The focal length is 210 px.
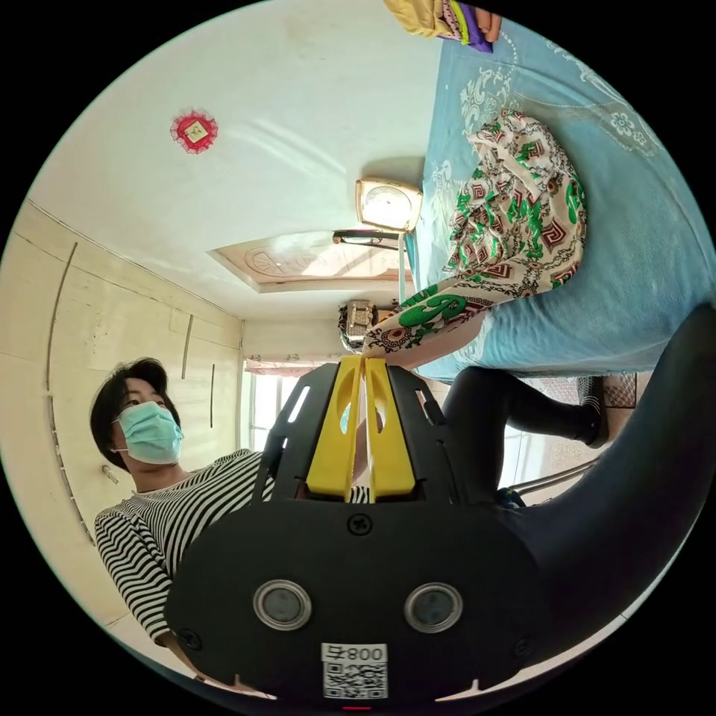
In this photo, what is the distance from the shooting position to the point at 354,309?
256.3 centimetres

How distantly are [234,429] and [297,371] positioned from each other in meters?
1.776

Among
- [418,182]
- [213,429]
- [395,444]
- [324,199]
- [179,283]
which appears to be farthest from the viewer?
[213,429]

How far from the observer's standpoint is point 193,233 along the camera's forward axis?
1190 millimetres

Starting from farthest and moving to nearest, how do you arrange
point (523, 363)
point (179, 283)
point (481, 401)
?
point (179, 283) → point (481, 401) → point (523, 363)

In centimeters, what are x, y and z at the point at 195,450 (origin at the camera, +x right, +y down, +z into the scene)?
(-247.0, 131.1, 245.4)

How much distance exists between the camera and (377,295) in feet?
7.999

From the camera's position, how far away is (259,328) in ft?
12.021

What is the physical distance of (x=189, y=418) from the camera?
2.399 metres

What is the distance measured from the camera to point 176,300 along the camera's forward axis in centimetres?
209.6

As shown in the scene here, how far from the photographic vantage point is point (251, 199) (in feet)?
3.213

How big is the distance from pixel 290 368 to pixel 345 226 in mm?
2665

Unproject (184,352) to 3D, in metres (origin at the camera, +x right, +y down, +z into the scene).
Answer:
(-2.417, -0.160, 2.338)

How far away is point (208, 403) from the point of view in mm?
2846

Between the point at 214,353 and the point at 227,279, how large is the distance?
149.0 centimetres

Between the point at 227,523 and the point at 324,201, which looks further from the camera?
the point at 324,201

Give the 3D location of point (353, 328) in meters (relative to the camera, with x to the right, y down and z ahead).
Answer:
(-0.049, -0.433, 2.538)

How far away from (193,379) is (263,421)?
5.720 feet

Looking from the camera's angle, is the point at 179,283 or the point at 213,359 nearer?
the point at 179,283

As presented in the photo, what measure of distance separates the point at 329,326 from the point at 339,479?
11.409 ft

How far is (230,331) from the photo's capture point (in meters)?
3.393

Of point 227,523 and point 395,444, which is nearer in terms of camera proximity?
point 227,523

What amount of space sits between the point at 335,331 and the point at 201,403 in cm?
247.4
